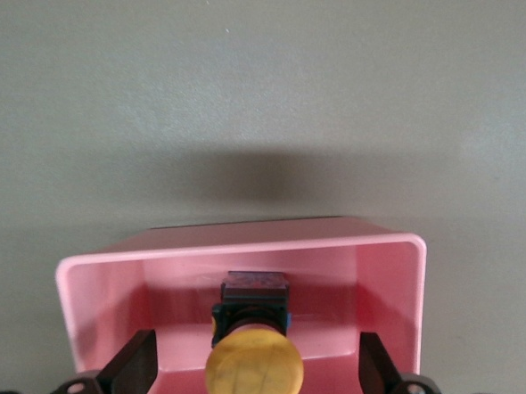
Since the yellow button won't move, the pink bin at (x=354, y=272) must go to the left in the image to meet it.
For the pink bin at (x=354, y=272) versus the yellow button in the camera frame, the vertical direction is up.
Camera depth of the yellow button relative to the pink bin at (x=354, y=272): closer.
